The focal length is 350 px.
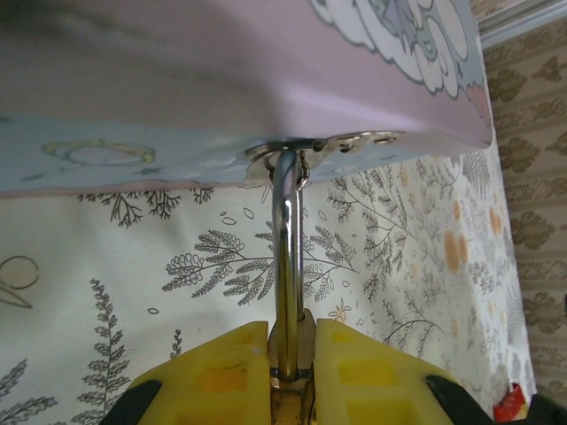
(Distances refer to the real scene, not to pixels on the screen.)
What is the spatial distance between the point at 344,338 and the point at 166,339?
5.2 centimetres

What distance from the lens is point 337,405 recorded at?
55 millimetres

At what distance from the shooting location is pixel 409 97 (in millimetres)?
68

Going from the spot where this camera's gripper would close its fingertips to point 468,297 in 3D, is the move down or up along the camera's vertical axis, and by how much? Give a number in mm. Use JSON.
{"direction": "down", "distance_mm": 47}

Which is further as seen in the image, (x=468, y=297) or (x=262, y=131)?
(x=468, y=297)

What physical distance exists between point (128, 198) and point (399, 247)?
0.179 metres

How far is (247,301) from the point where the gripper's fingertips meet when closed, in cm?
3.4

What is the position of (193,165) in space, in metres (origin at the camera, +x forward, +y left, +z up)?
(0.080, 0.022, 0.011)

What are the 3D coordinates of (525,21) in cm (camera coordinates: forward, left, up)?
(63.3, -44.3, 35.5)

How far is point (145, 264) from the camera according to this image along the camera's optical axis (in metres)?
0.097

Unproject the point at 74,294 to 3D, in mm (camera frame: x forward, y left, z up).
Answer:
(83, 51, -20)

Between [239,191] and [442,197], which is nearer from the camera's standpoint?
[239,191]

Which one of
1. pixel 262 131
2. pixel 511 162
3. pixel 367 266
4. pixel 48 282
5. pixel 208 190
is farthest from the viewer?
pixel 511 162

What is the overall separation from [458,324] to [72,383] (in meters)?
0.300

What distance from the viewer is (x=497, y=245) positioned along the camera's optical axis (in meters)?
0.474

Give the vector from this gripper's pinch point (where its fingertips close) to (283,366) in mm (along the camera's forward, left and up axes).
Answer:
(-21, 3, 2)

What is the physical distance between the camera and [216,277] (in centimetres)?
11.5

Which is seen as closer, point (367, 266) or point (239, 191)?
point (239, 191)

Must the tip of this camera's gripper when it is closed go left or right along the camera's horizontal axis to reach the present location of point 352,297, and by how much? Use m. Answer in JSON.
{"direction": "right", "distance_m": 0.032}

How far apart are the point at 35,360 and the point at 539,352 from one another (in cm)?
71.6

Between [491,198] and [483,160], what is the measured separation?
0.182 feet

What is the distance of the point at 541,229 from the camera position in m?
0.593

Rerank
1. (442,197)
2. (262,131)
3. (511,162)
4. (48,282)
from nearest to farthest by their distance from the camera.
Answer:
(262,131), (48,282), (442,197), (511,162)

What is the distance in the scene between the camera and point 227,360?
7.1 centimetres

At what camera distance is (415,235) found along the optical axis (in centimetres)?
25.3

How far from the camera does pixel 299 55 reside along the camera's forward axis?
0.146 ft

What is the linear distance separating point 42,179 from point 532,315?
71.9cm
